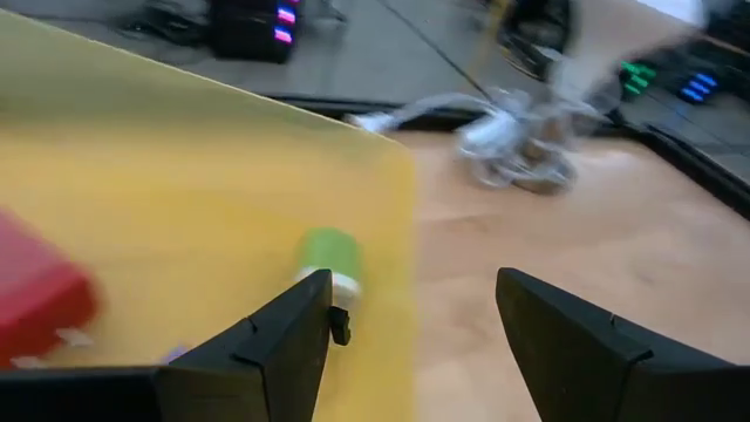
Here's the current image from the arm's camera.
Is the gripper going to be short of the red block even after moving 0.03 m in the direction it points? True or false?
false
How much should the hand move in the plane at right angles to the fingers to point right at the red block in m?
0.121 m left, 0.016 m down
